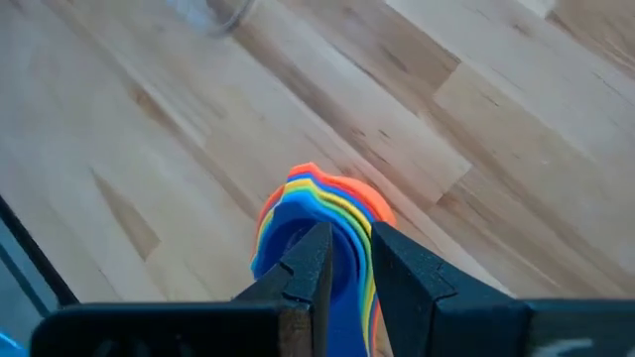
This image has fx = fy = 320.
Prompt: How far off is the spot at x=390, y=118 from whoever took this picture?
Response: 22.1 cm

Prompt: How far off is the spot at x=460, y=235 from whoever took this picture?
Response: 21.1 cm

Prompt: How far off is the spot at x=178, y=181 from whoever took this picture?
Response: 28.6 cm

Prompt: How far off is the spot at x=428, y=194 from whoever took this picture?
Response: 21.7 cm

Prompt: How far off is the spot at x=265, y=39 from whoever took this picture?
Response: 24.9 cm

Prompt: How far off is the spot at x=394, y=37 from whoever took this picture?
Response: 21.7 cm

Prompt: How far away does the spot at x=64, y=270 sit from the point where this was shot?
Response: 34.5 cm

